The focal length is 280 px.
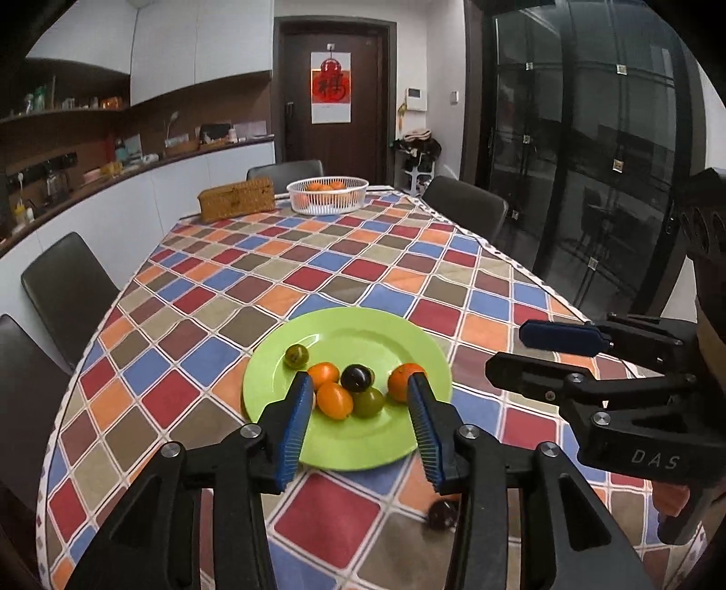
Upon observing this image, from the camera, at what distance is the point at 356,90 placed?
1826 millimetres

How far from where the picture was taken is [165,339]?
34.8 cm

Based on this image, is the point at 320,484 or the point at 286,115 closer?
the point at 320,484

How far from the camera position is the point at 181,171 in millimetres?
1425

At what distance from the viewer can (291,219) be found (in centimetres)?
76.2

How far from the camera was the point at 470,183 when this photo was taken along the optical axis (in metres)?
1.735

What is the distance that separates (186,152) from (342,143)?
1.280m

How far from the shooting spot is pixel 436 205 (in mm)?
834

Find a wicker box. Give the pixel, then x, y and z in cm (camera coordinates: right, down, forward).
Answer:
(236,198), at (-39.7, -35.4, 78.6)

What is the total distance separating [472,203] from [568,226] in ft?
2.849

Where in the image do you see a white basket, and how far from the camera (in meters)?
(327, 194), 0.750 meters

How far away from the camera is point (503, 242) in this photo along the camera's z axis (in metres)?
1.691

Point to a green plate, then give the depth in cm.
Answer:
(363, 331), 35.3 cm

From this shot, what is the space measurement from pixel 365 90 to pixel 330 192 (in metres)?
1.901

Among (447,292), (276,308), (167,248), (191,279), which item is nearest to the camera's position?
(276,308)

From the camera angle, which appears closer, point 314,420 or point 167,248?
point 314,420

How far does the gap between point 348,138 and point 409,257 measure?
80.29 inches

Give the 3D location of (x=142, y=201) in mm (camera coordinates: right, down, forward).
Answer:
(-1335, -660, 1234)

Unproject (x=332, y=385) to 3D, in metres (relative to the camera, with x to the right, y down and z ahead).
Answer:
(-0.026, 0.072, 0.256)

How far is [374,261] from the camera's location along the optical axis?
0.538 m

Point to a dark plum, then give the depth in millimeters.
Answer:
(356, 377), 248 millimeters
